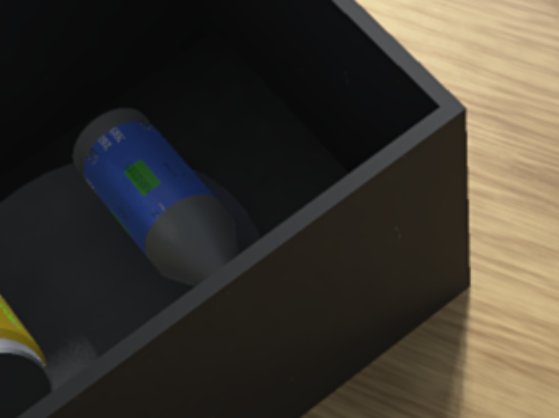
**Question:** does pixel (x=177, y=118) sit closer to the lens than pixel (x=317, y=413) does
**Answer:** no

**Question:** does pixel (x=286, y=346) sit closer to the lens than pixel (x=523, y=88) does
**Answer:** yes

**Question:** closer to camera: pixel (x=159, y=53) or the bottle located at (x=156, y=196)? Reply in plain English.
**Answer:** Looks like the bottle located at (x=156, y=196).

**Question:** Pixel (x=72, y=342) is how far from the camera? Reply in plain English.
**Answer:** Maybe 80.3 cm.

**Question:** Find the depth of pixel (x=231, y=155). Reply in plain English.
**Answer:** Close to 85.8 cm.

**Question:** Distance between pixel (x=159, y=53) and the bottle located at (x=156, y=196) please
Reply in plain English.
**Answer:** Looks like 18.0 cm.

